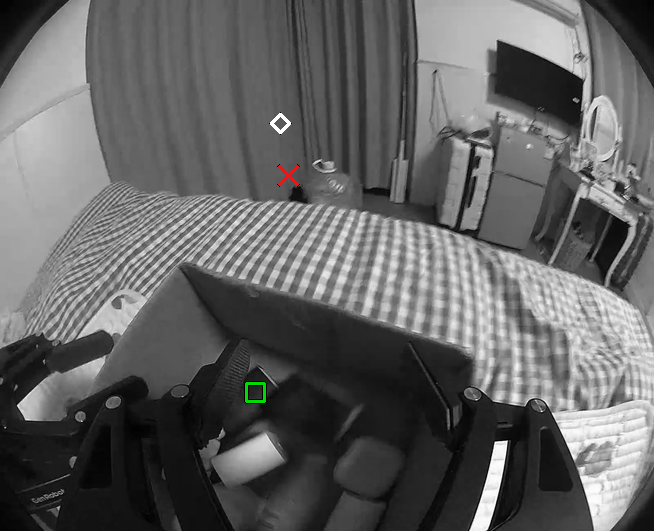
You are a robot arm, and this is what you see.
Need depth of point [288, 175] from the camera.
184.0 cm

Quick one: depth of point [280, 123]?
154.7 cm

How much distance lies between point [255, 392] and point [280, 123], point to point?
181.9 cm

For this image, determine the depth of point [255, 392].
18.6 cm

